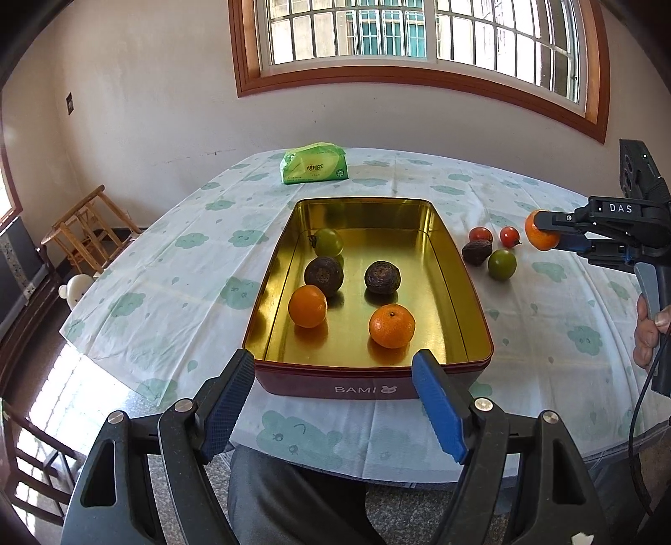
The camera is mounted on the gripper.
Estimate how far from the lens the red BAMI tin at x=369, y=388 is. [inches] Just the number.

6.5

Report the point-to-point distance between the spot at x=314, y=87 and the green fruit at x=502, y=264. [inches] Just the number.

35.9

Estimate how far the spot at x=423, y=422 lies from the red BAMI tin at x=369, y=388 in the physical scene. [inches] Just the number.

2.1

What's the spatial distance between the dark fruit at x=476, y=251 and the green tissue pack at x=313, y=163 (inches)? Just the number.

14.1

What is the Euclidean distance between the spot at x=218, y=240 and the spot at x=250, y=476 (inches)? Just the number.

12.5

